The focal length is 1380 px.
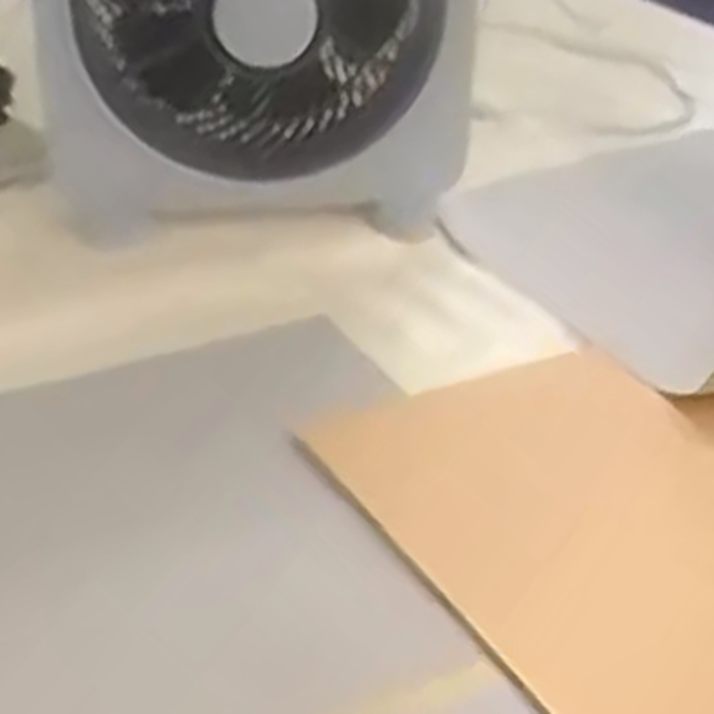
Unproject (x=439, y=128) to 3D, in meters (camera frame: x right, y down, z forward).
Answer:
(0.064, -0.177, 1.065)

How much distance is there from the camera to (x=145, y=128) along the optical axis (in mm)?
1058

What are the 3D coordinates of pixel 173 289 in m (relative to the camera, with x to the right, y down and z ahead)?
(-0.139, -0.052, 1.057)

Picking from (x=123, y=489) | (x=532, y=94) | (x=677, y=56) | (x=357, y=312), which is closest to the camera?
(x=123, y=489)

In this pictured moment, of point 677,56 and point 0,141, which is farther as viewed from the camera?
point 677,56

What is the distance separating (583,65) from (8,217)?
0.690m

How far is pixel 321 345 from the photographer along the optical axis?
1007 millimetres

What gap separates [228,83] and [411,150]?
15.1cm

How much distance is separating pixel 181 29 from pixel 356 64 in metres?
0.134

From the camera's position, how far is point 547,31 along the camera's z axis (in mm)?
1548

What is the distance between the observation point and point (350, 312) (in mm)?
1012

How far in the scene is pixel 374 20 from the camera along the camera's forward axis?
1.030m

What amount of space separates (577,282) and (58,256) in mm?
474

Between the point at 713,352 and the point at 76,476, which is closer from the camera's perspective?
the point at 76,476

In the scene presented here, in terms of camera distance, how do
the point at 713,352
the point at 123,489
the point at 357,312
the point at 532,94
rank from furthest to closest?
the point at 532,94 > the point at 713,352 > the point at 357,312 > the point at 123,489

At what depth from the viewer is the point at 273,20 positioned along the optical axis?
3.209 feet

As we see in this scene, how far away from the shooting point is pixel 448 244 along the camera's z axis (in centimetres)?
105.2

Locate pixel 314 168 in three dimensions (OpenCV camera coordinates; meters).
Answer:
(-0.033, -0.148, 1.082)

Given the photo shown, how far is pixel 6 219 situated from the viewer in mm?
1092

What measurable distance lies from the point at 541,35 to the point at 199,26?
25.71 inches

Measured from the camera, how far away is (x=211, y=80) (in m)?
1.020

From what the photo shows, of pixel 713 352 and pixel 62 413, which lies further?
pixel 713 352

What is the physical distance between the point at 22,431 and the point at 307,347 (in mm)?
211
